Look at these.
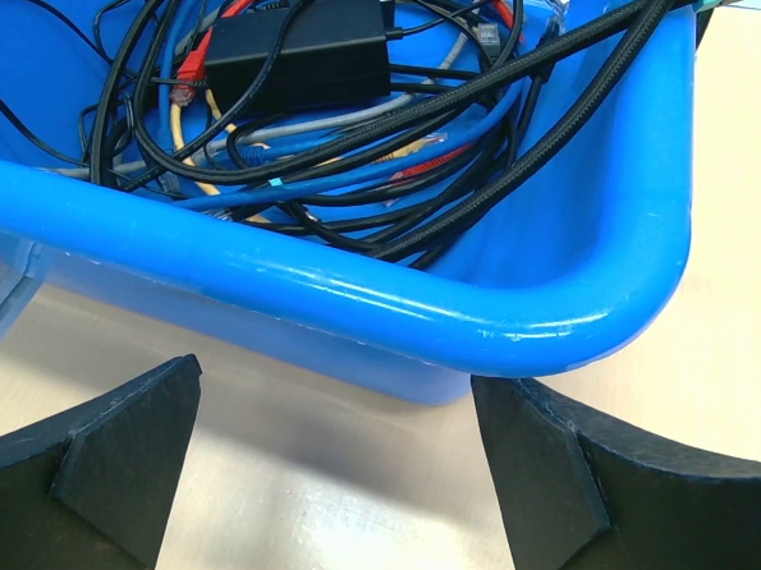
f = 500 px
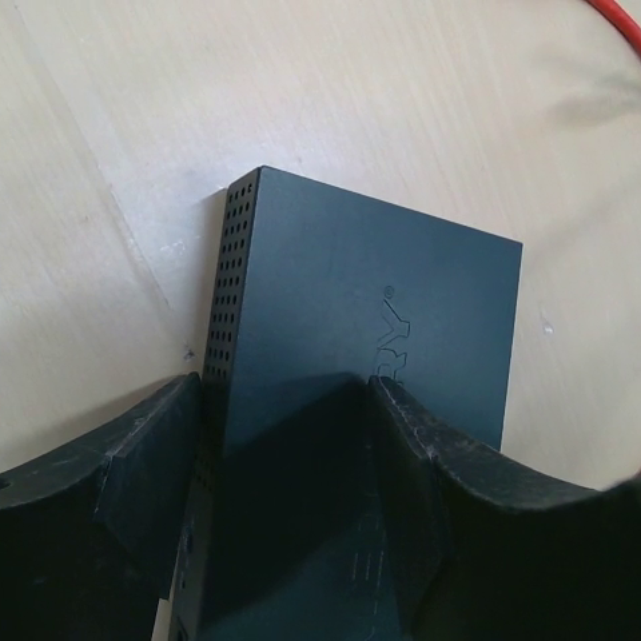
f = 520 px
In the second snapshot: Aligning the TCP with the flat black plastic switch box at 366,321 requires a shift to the right.
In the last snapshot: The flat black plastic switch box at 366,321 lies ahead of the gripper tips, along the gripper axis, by 1.3 cm.
